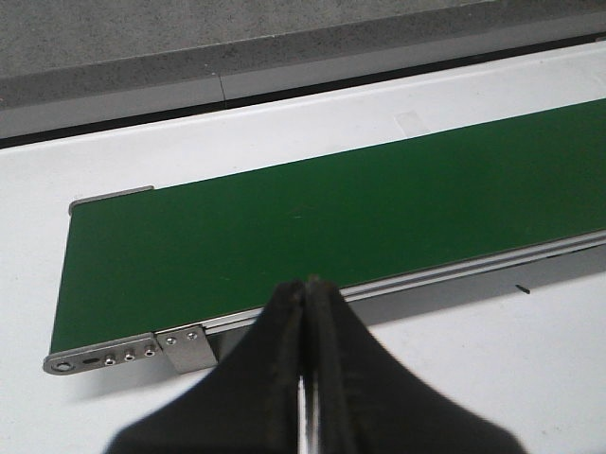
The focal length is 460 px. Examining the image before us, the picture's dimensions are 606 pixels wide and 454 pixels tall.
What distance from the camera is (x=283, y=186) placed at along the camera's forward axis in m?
0.431

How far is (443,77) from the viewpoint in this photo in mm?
645

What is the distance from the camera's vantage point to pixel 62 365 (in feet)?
1.100

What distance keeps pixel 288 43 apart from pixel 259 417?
564 mm

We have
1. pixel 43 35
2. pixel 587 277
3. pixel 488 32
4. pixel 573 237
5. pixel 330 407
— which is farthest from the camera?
pixel 488 32

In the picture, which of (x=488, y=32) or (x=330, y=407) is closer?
(x=330, y=407)

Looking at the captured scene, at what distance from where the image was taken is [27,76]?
53.9 cm

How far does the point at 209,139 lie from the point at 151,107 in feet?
0.310

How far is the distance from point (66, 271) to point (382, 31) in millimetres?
453

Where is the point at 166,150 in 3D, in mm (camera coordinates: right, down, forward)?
(-172, -69, 580)

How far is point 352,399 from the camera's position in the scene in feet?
0.225

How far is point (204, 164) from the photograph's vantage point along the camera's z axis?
0.561m

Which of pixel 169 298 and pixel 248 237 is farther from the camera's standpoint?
pixel 248 237

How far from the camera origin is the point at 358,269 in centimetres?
36.5

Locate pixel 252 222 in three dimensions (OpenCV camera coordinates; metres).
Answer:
(-0.045, 0.015, 0.404)

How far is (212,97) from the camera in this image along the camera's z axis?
62.0cm

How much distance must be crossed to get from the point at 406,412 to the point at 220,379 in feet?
0.096

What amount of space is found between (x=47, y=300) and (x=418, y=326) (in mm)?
346

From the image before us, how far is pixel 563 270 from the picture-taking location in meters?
0.431

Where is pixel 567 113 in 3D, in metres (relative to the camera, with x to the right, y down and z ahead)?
(0.265, -0.093, 0.470)

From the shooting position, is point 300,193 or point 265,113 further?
point 265,113

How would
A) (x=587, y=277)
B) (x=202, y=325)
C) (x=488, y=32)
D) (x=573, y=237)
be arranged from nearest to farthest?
(x=202, y=325) → (x=573, y=237) → (x=587, y=277) → (x=488, y=32)

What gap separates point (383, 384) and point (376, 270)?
0.962 feet
